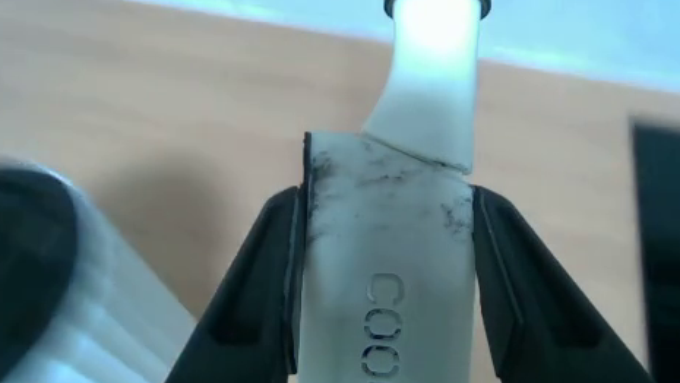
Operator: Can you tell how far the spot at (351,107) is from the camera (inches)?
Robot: I'd say 24 in.
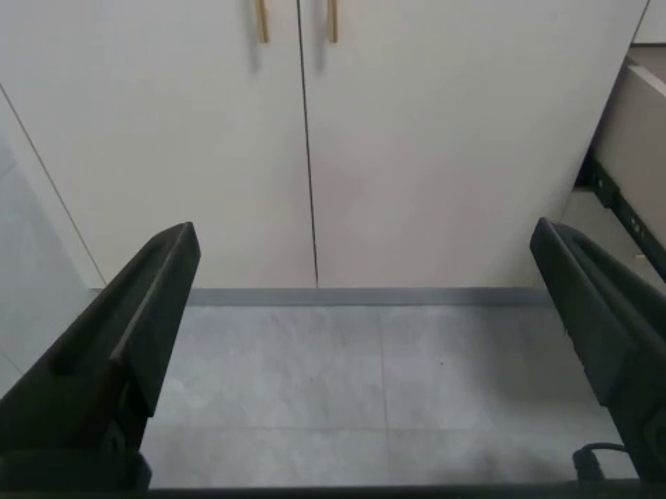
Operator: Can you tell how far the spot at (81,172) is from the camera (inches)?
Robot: I'd say 28 in.
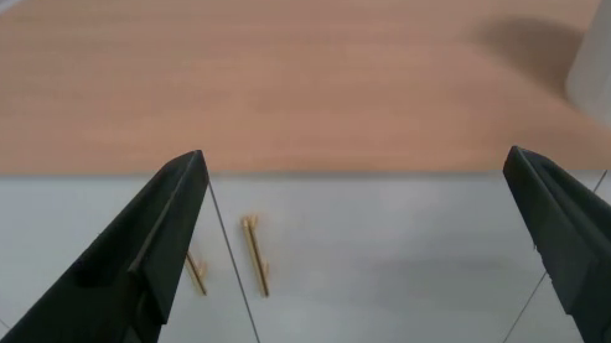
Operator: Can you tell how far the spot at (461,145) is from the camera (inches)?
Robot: I'd say 15 in.
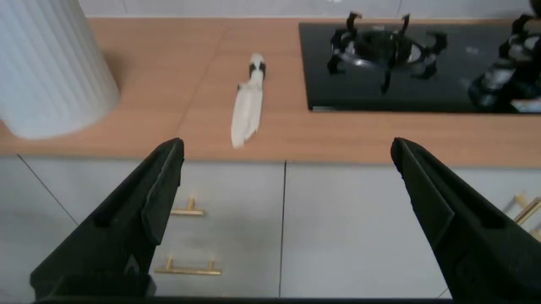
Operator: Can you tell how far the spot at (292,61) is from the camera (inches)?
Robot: I'd say 23 in.
